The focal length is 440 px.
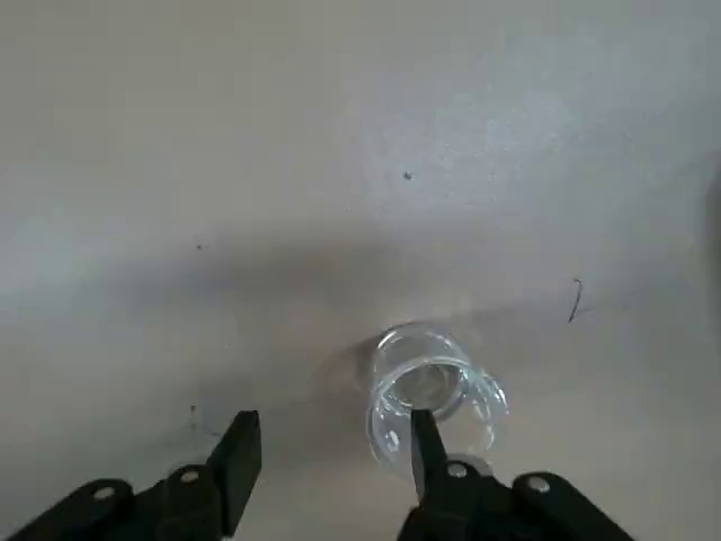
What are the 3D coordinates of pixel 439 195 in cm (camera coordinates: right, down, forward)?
(3.5, -3.5, 19.7)

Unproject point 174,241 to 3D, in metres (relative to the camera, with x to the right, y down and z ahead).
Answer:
(-0.089, -0.015, 0.205)

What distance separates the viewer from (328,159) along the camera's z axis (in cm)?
19.7

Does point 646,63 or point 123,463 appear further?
point 123,463

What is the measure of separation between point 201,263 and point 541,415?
7.03 inches

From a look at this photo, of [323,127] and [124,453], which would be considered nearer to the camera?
[323,127]

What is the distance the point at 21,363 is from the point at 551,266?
0.861ft

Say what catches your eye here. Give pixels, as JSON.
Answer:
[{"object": "clear measuring cup", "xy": [433, 389]}]

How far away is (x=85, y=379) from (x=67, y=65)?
5.84 inches

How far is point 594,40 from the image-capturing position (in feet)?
0.607

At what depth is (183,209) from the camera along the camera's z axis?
20.3 cm

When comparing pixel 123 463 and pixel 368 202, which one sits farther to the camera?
pixel 123 463

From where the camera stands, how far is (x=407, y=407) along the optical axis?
20.5 centimetres

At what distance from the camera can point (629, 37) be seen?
0.605 feet

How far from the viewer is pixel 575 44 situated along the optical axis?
0.186 meters

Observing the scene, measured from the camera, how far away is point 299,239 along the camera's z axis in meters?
0.202

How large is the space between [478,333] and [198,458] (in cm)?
15.3

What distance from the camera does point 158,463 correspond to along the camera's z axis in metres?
0.221
